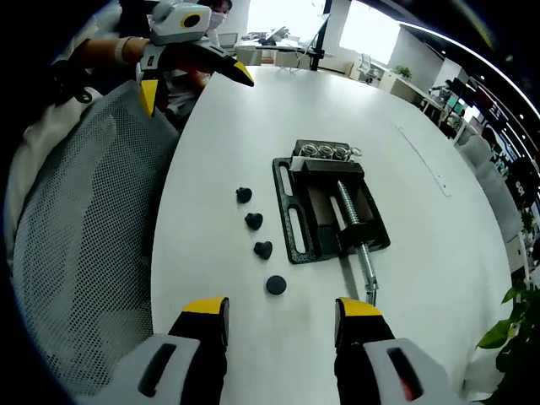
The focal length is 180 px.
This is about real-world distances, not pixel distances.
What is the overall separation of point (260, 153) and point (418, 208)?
0.294 m

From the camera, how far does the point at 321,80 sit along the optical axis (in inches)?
21.35

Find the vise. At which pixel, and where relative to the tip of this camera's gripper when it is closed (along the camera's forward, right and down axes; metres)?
(332, 210), offset (0.069, 0.058, -0.066)

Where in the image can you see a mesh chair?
(84, 228)

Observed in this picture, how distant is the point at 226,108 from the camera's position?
13.08 inches

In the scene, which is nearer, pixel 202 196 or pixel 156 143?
pixel 202 196

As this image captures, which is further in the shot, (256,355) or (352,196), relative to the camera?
(352,196)

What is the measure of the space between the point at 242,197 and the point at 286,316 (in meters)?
0.138

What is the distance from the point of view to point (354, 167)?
0.207m

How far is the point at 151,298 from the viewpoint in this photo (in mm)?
142

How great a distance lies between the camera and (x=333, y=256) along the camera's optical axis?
0.178 meters

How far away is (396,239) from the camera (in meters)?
0.213

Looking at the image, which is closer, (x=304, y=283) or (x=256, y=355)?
(x=256, y=355)

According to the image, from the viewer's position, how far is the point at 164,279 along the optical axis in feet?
0.508

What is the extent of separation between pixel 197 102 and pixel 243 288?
427 mm

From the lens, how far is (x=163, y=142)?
24.7 centimetres

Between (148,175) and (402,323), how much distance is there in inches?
16.10

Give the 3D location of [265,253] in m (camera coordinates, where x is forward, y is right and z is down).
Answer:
(0.174, -0.012, 0.039)

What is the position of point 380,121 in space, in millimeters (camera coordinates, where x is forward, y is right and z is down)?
(415, 308, -278)
